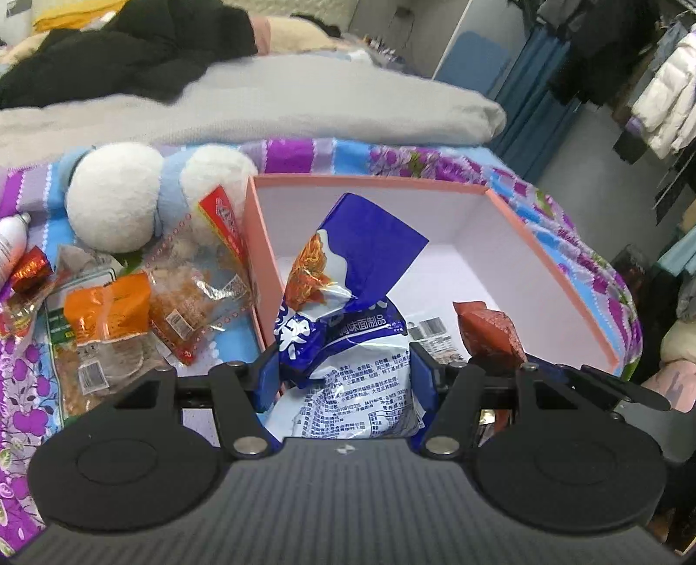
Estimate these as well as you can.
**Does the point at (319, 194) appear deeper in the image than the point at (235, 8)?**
no

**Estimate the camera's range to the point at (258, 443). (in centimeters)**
The camera is 6.0 cm from the point at (258, 443).

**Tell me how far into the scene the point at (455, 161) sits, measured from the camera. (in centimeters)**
The camera is 61.4 cm from the point at (455, 161).

